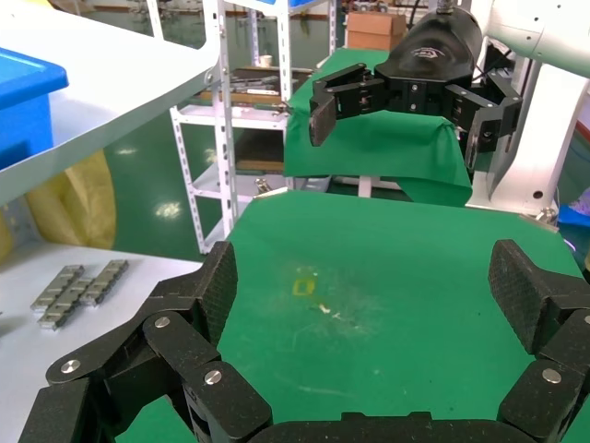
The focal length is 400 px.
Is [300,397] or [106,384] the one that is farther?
[300,397]

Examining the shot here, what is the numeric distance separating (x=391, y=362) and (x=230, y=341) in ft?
0.666

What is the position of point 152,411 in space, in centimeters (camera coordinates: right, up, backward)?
(-15.1, -20.2, -43.9)

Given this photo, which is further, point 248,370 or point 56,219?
point 56,219

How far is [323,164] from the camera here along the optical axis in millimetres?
1336

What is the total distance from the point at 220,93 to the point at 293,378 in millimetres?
417

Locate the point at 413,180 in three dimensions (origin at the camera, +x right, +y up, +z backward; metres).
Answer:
(0.395, 0.136, -1.305)

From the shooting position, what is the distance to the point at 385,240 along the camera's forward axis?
0.683 meters

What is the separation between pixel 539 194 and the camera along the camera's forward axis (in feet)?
5.300

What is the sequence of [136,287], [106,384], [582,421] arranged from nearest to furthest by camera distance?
[106,384] → [582,421] → [136,287]

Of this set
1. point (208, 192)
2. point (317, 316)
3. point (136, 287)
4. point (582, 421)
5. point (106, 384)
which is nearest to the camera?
point (106, 384)

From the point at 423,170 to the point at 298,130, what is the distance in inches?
16.69

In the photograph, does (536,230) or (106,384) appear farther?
(536,230)

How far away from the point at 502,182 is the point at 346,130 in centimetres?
82.1

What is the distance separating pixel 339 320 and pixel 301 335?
0.186ft

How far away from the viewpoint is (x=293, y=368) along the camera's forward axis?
479 mm

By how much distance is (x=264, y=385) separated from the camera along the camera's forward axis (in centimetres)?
46.3

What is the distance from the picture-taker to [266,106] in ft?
4.982

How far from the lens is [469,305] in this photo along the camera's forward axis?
55.7 cm

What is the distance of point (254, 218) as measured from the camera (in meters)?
0.735

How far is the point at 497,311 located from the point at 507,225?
235 mm

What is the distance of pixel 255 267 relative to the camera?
0.629 m

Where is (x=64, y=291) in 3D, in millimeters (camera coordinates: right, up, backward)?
(-377, -115, -696)
